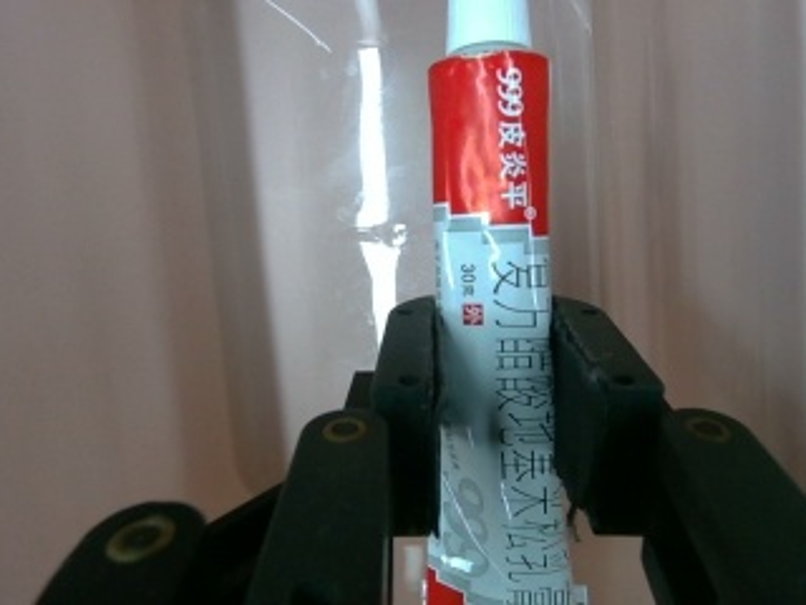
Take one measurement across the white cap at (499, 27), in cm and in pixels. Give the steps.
Physical size: about 1.4 cm
Opposite edges: (449, 27), (527, 27)
Size in the image = 527 - 449 = 78 px
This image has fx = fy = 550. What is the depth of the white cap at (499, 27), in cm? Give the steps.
Depth = focal length * physical size / size in the image = 550 * 1.4 / 78 = 9.9 cm
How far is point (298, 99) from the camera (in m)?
0.196
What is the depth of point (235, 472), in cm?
20.8
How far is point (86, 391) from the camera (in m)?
0.149
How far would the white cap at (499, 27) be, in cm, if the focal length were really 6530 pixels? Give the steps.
Depth = focal length * physical size / size in the image = 6530 * 1.4 / 78 = 117.2 cm
